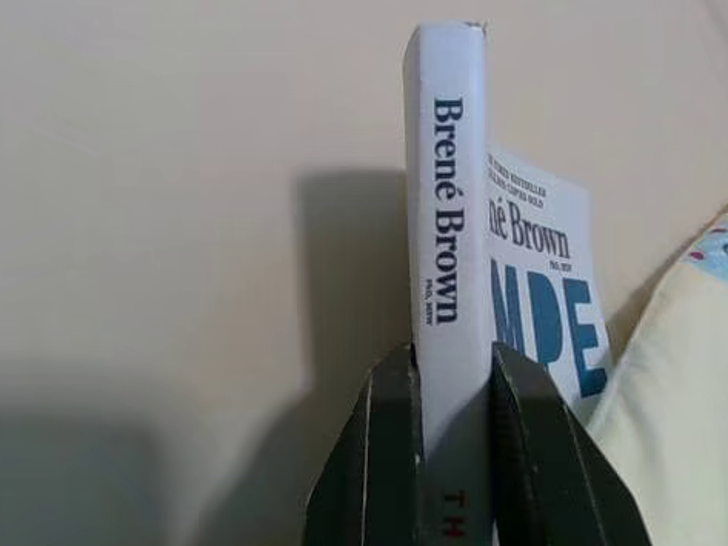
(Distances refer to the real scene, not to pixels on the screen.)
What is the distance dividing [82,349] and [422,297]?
55 mm

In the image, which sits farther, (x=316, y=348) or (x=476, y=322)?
(x=316, y=348)

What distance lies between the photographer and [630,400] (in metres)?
0.155

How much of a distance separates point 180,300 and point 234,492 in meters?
0.035

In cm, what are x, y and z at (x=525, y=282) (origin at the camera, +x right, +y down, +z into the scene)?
(3.8, 0.2, 14.6)

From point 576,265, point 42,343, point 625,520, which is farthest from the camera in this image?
point 576,265

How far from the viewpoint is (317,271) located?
137 mm

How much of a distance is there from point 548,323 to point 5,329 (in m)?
0.110

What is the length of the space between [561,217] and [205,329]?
10.1cm

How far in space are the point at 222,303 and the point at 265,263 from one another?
0.047 feet

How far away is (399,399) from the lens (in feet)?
0.272

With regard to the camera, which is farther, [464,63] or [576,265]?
[576,265]

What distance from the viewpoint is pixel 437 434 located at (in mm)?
88

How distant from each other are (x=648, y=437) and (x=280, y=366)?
9.4cm

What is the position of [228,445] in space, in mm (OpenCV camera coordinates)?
(-23, 30, 108)

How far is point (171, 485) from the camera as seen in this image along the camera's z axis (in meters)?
0.101

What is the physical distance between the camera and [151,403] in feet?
0.339

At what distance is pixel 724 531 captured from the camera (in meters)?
0.149

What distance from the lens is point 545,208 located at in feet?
0.541

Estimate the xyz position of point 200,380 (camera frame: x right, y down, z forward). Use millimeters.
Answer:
(-28, 19, 110)

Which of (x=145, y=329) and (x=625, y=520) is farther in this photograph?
(x=145, y=329)

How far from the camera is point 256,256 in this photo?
0.129 metres

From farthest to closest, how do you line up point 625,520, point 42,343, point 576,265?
point 576,265
point 42,343
point 625,520
